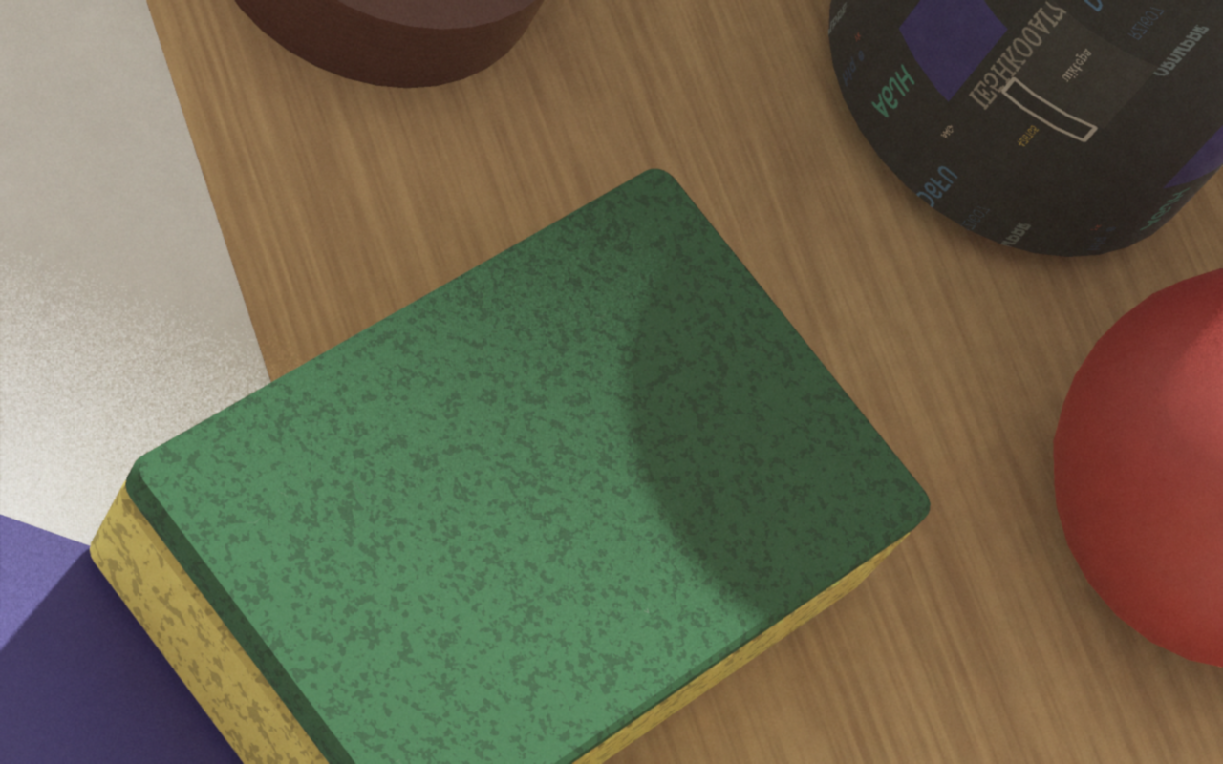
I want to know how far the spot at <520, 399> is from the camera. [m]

0.55

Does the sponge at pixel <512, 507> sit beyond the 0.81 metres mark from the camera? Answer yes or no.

no

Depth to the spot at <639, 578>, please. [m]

0.55

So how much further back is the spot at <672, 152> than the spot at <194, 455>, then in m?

0.10

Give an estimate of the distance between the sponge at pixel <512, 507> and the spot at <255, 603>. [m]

0.05

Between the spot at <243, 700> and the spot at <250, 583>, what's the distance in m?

0.02

